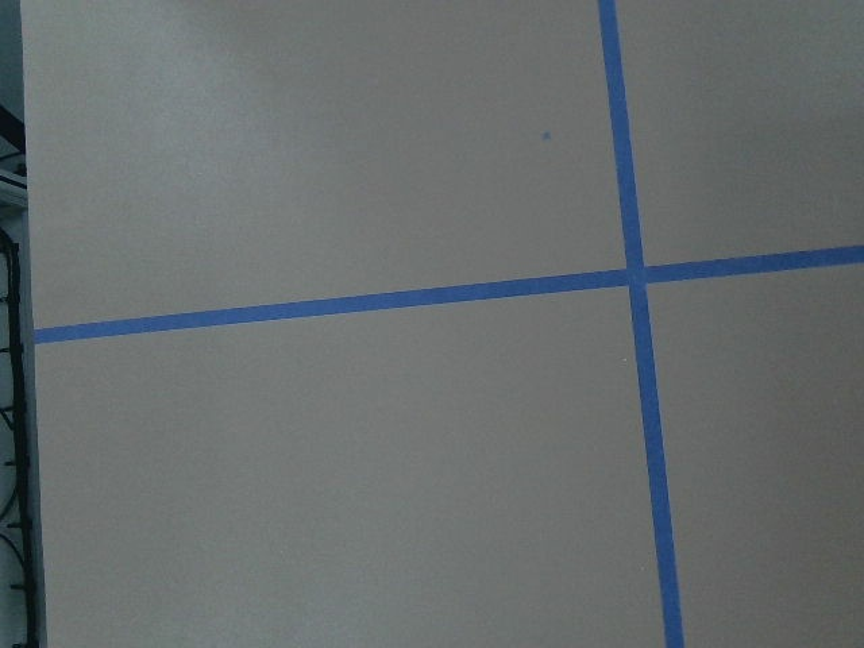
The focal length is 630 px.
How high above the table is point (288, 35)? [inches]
0.0
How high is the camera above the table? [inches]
15.0
